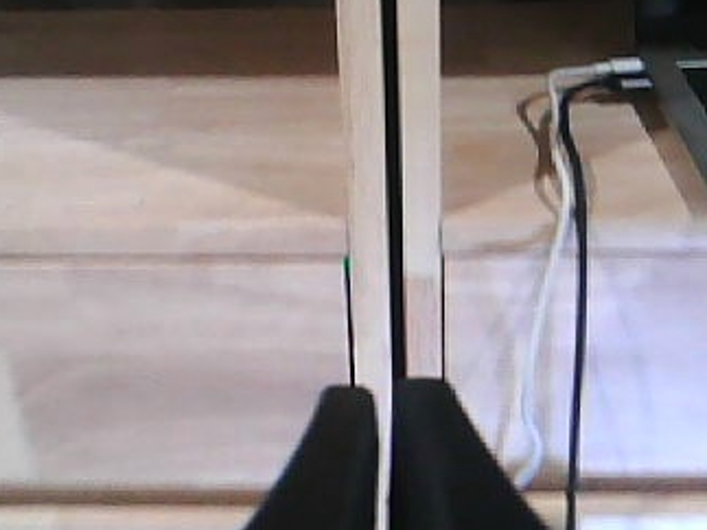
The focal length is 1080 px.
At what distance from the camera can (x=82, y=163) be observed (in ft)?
1.84

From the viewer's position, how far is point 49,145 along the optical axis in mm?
580

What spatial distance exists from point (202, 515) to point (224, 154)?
197 mm

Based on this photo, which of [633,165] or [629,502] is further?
[629,502]

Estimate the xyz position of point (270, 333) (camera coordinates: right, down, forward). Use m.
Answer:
(-0.040, 0.034, 0.533)

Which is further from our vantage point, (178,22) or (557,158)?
(178,22)

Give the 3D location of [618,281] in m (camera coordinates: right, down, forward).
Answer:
(0.125, 0.008, 0.508)

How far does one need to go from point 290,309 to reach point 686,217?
0.623 ft

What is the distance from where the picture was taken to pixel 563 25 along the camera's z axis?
0.71m

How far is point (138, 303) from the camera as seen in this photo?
525 mm

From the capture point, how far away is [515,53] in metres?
0.67

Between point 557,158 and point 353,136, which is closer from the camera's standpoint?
point 353,136

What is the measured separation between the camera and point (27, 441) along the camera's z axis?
0.58 m

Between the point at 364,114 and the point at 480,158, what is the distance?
0.10 meters

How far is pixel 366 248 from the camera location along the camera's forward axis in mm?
503

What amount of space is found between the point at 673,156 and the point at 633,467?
16.4cm

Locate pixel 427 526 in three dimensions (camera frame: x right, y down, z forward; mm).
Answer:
(6, 21, 89)

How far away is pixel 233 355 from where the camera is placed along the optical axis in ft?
1.77

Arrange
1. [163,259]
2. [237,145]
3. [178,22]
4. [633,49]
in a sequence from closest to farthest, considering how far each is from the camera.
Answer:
[163,259], [237,145], [633,49], [178,22]

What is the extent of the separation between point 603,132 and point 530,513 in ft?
1.63

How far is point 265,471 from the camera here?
0.58 metres

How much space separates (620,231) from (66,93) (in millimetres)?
338

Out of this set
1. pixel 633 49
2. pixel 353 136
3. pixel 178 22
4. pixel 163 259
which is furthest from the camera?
pixel 178 22
